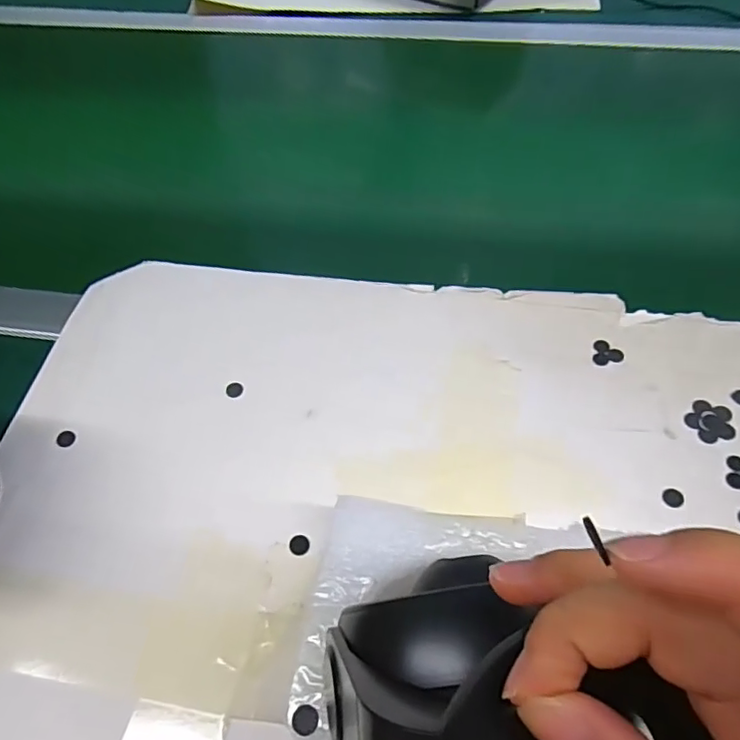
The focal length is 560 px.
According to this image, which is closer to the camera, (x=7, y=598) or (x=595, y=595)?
(x=595, y=595)

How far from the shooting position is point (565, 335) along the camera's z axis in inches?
13.98

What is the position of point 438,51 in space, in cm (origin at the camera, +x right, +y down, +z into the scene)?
(13.4, -62.4, 108.3)

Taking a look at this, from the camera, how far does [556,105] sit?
110.9cm

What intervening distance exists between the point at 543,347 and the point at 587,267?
103.6 cm

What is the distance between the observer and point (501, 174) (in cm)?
119.9

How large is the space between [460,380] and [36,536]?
0.258m

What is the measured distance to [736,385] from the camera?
0.330m

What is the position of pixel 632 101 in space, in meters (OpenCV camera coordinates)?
(0.526, -0.538, 1.109)

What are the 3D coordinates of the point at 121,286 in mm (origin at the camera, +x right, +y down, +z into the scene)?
(-173, -58, 387)

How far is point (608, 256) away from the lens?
4.159 feet

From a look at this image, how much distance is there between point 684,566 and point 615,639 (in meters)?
0.033

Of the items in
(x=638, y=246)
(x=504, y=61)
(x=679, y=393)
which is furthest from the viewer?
(x=638, y=246)

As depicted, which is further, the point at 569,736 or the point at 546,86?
the point at 546,86

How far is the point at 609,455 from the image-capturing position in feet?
1.014

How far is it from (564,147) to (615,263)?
29.1cm

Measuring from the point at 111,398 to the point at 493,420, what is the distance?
235 mm

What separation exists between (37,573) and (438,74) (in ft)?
3.664

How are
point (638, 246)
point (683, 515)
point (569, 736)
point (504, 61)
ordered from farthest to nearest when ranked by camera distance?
point (638, 246) > point (504, 61) > point (683, 515) > point (569, 736)

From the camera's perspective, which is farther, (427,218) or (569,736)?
(427,218)

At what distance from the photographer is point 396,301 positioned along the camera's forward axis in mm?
382

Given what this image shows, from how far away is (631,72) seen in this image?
1072 millimetres

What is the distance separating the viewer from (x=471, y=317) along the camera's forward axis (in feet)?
1.215
